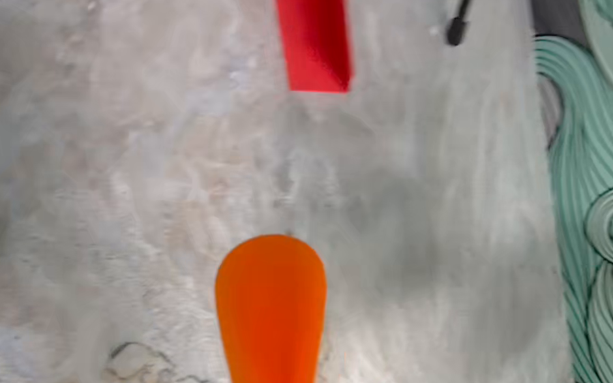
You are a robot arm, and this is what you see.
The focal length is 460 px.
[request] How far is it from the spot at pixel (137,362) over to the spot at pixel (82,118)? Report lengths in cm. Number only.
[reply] 9.5
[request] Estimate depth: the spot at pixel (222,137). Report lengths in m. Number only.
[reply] 0.230
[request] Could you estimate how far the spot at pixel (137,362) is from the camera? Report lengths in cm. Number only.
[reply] 18.2
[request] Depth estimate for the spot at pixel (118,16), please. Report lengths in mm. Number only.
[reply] 197
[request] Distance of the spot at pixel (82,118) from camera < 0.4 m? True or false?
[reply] True
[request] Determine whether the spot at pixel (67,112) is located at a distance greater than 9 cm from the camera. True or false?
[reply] True
